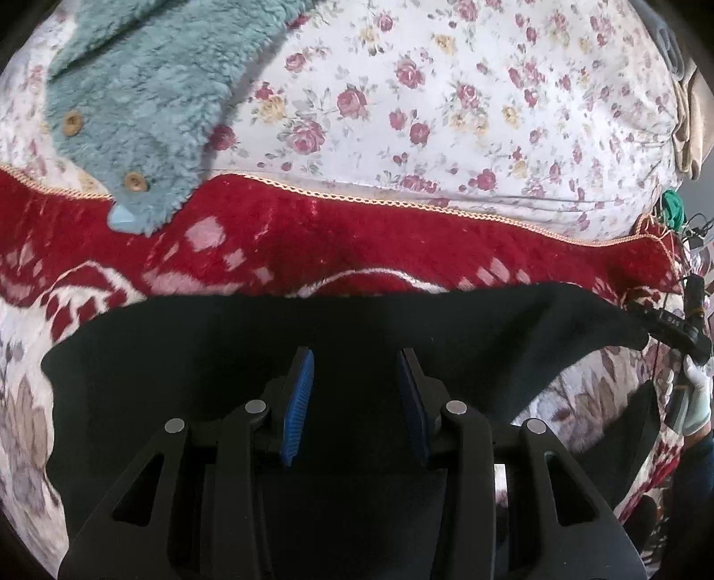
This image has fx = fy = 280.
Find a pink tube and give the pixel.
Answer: not in view
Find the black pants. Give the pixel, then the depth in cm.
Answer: (188, 357), 12.9 centimetres
